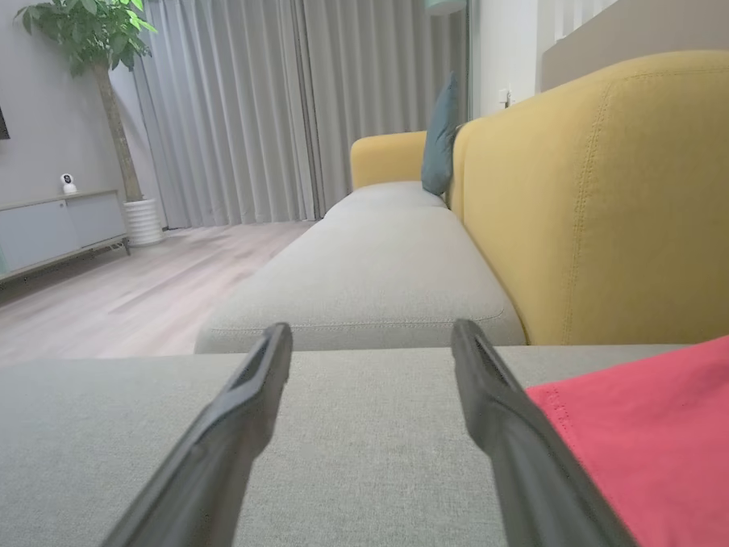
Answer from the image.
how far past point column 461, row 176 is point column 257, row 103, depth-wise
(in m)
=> approximately 2.0 m
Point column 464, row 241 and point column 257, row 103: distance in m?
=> approximately 3.3 m
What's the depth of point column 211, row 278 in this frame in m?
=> approximately 2.2 m
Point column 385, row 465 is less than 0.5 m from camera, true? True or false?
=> true
